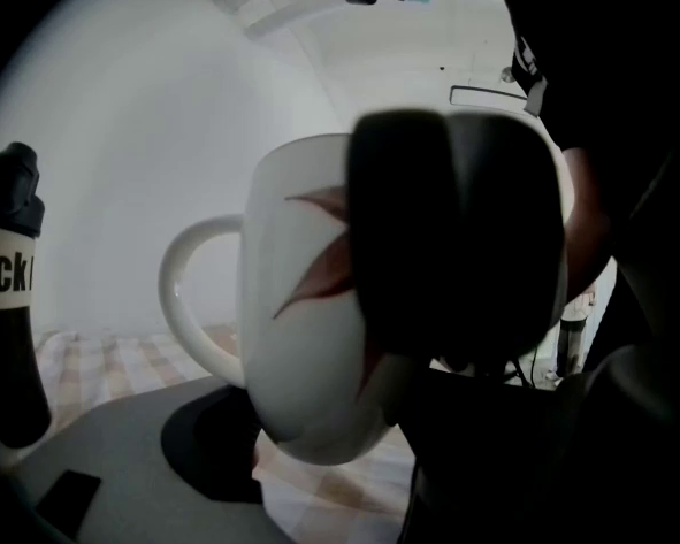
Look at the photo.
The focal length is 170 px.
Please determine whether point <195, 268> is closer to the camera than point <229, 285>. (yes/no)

Yes

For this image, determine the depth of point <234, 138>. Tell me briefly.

42.6 cm from the camera.

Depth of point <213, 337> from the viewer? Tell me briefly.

31.9 cm or so.

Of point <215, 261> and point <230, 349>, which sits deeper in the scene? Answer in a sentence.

Point <215, 261> is further away.

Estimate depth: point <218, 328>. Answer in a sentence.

I'd estimate 38.2 cm.

